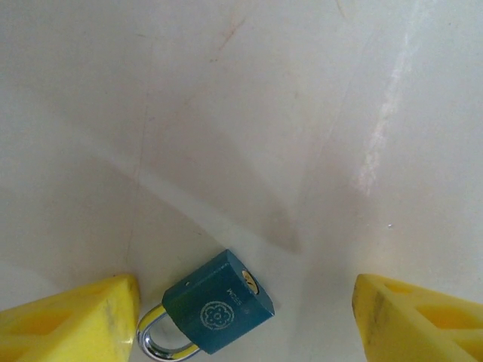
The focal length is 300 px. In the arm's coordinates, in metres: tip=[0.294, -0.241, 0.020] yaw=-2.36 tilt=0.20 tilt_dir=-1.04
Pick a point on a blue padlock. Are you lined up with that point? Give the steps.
Blue padlock: at (217, 313)
Going straight down, the gripper lands at: (246, 290)
Offset right in the picture ≈ -0.008 m
Offset up in the picture ≈ -0.001 m
Picture right, in the arm's axes = (cos(yaw), sin(yaw)) = (cos(-2.36), sin(-2.36)) = (-0.710, -0.704)
Picture up, in the arm's axes = (-sin(yaw), cos(yaw)) = (0.704, -0.710)
Move = offset right × picture right + offset up × picture up = -0.008 × (-0.710, -0.704) + (-0.001) × (0.704, -0.710) = (0.005, 0.006) m
New position = tip + move = (0.294, -0.241) + (0.005, 0.006) = (0.299, -0.235) m
Distance to move = √(0.005² + 0.006²) = 0.008 m
Lined up (within 0.02 m)? 0.008 < 0.02, so yes
